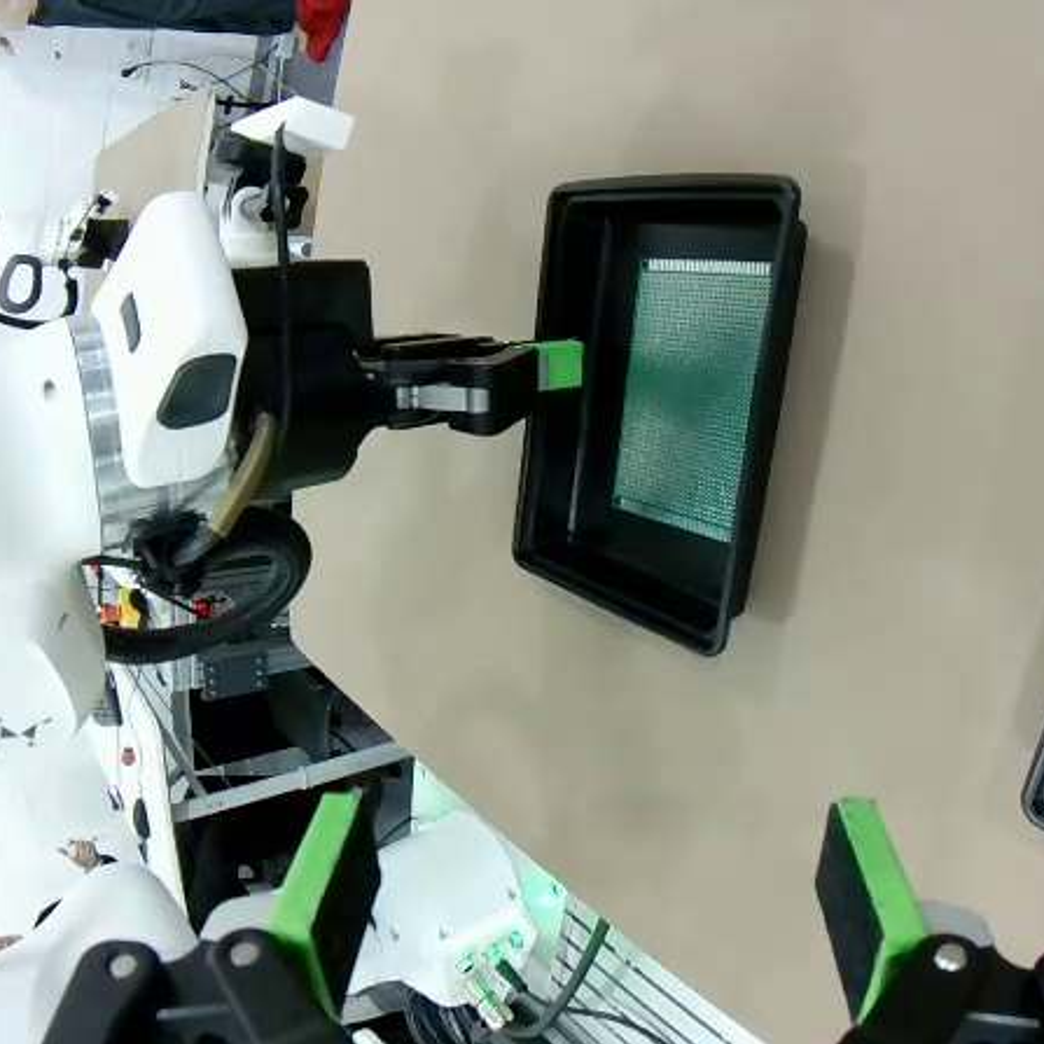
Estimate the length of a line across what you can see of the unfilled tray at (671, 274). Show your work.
True span ≈ 19.1 cm
Opposite edges: (631, 620), (682, 177)
Span in pixels = √((682 − 631)² + (620 − 177)²) = 446 px
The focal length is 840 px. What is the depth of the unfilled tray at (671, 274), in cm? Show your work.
Distance from the camera = focal length × true span / span in pixels = 840 × 19.1 / 446 = 36.0 cm
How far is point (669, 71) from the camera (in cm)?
34.2
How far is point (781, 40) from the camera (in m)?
0.298
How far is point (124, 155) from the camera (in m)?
1.621
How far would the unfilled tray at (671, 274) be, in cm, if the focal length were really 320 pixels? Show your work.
Distance from the camera = focal length × true span / span in pixels = 320 × 19.1 / 446 = 13.7 cm
